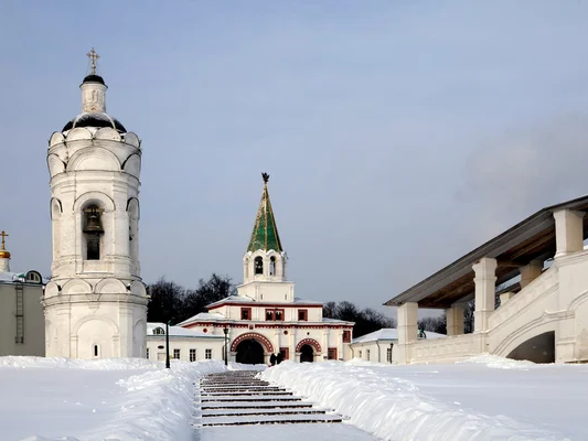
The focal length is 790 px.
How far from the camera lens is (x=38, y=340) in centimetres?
4793

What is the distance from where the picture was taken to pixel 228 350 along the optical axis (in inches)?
2822

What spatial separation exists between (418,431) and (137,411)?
3.18 m

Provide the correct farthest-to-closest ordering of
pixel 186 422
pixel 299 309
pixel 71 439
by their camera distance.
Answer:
pixel 299 309 → pixel 186 422 → pixel 71 439

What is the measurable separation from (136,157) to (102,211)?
3.36 metres

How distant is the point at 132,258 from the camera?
1608 inches

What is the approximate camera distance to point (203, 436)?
8.78 metres

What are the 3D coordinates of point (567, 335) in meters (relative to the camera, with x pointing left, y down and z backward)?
(-7.83, 3.30, -22.76)

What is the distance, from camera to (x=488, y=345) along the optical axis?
26426 millimetres

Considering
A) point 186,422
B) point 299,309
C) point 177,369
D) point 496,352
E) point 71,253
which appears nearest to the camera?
point 186,422

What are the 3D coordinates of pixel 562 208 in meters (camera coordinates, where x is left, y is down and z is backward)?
(-7.74, -0.33, -22.96)

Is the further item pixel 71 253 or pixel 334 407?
pixel 71 253

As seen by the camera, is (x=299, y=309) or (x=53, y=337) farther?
(x=299, y=309)

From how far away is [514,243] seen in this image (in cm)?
2603

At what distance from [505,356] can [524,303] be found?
1.97 metres

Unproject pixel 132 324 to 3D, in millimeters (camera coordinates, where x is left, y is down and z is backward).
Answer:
(8109, 5249, -39698)

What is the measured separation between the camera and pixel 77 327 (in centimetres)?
3897

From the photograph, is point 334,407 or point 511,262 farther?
point 511,262

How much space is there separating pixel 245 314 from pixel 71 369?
4118 centimetres

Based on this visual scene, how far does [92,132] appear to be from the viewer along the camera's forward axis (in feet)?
129

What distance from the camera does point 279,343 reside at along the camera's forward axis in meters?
72.4

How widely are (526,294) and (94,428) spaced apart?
19.0 meters

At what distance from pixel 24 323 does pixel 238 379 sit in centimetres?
3239
